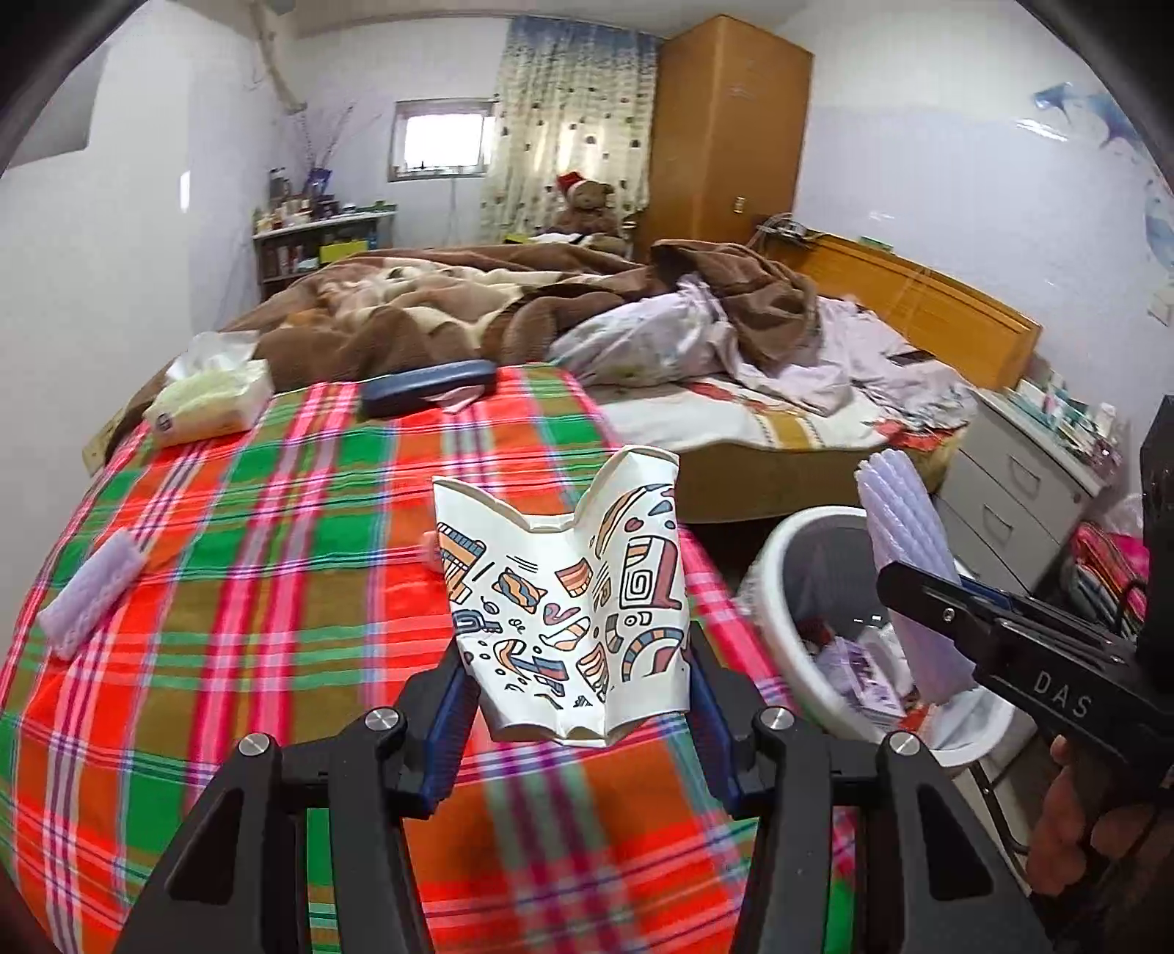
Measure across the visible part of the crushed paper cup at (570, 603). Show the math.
Physical span ≈ 5.6 cm
Opposite edges: (452, 623), (684, 584)
Apparent span = √((684 − 452)² + (623 − 584)²) = 235 px
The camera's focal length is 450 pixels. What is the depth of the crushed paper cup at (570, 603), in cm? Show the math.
Depth = focal length × physical span ÷ apparent span = 450 × 5.6 ÷ 235 = 10.7 cm
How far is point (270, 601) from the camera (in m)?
0.220
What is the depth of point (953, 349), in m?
1.005
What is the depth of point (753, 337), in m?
0.903
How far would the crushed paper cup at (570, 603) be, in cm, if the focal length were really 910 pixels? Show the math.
Depth = focal length × physical span ÷ apparent span = 910 × 5.6 ÷ 235 = 21.7 cm
